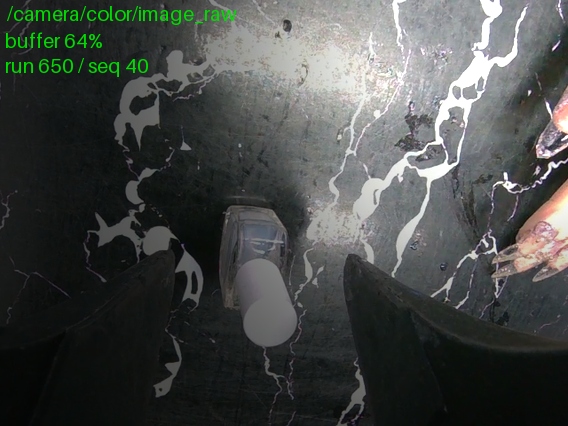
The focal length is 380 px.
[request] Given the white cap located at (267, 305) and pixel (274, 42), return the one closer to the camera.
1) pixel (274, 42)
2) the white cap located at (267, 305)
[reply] 2)
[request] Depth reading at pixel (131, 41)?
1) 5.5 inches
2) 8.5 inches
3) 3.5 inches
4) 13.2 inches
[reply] 1)
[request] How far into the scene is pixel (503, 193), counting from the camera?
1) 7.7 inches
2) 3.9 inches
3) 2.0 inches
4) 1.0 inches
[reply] 1)
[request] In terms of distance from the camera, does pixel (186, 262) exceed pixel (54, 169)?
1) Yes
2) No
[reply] 1)
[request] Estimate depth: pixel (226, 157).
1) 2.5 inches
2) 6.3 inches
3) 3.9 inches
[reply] 2)
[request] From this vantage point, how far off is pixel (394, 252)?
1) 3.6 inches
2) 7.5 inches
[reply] 2)
